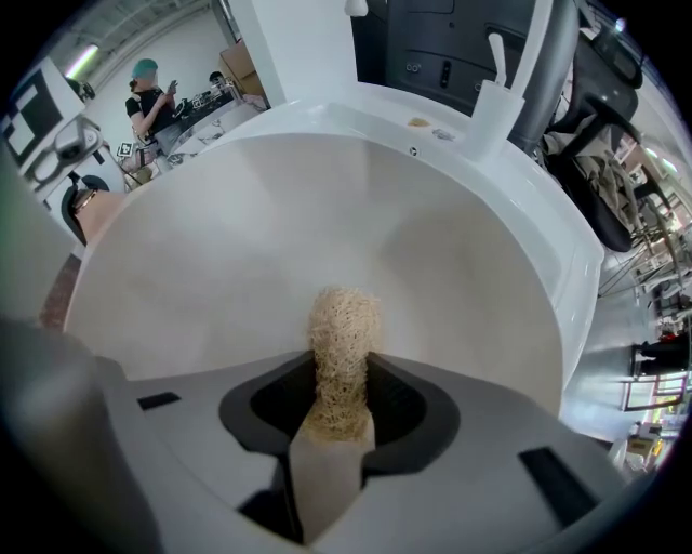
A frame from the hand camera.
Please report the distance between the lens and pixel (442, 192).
Its depth is about 12.5 centimeters.
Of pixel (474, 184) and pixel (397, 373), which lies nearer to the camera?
Closer: pixel (397, 373)
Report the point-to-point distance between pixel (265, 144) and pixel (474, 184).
Around 26.1 centimeters.
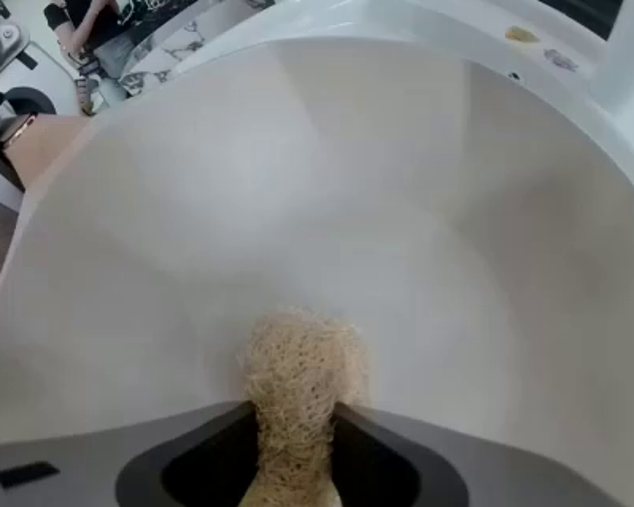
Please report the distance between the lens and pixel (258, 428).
Its depth is about 7.9 centimeters.
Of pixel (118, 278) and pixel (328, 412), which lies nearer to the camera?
Closer: pixel (328, 412)
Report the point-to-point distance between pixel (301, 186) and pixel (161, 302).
Around 12.0 centimeters.
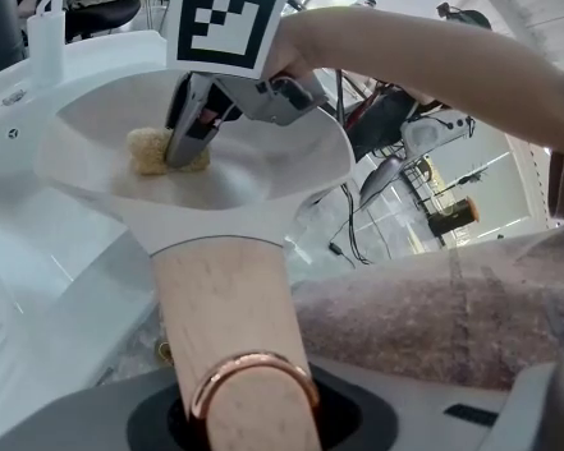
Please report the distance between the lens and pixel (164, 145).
Its depth is about 18.6 centimeters.
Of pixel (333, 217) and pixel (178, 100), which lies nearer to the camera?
Closer: pixel (178, 100)
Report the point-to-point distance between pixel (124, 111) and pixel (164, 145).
Around 11.1 centimeters.
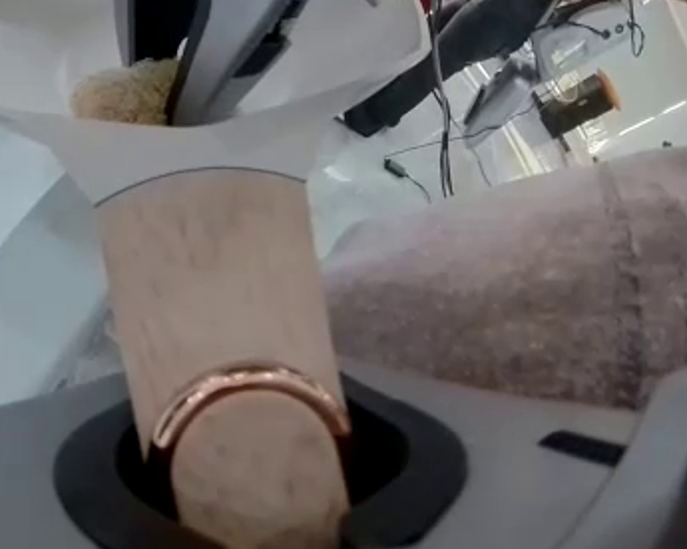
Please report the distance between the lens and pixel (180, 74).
Its depth is about 9.5 centimeters.
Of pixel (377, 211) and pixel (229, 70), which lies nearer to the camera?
Closer: pixel (229, 70)
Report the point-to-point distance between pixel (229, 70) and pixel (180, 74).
Around 3.0 centimeters.
